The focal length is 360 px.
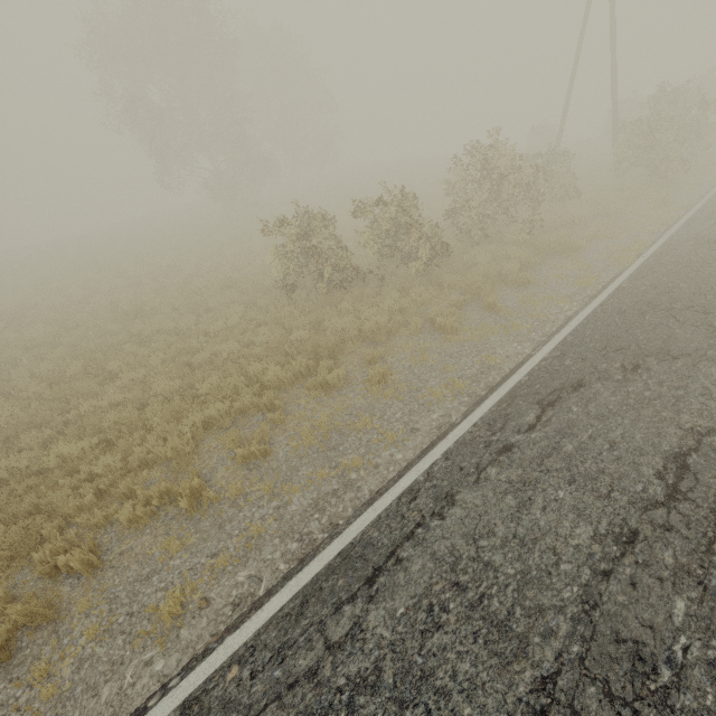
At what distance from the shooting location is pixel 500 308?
8.73 meters

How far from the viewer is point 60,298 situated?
16.0 metres

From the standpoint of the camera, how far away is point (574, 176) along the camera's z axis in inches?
599

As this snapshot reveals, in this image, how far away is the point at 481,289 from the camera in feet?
31.9

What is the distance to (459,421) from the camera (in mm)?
5867

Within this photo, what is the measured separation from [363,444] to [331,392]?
1.68 m

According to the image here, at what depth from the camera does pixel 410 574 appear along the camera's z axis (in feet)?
12.8

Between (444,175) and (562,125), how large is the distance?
930 centimetres

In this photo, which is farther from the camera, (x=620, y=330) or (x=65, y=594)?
(x=620, y=330)

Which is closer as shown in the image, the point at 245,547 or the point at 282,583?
the point at 282,583

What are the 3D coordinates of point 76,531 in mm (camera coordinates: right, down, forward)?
(-4292, 2654, 5461)

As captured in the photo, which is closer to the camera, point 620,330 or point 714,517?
point 714,517

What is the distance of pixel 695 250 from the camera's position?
9.51m

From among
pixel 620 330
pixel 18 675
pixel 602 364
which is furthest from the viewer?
pixel 620 330

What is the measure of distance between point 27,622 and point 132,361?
20.1 feet

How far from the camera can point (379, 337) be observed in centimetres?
856

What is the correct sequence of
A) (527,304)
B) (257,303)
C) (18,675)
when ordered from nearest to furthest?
1. (18,675)
2. (527,304)
3. (257,303)

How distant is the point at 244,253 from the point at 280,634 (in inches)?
666

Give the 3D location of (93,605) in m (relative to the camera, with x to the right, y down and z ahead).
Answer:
(-3.24, 3.04, 4.39)

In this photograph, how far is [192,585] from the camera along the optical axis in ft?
14.3

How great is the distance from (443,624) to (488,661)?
0.45 m
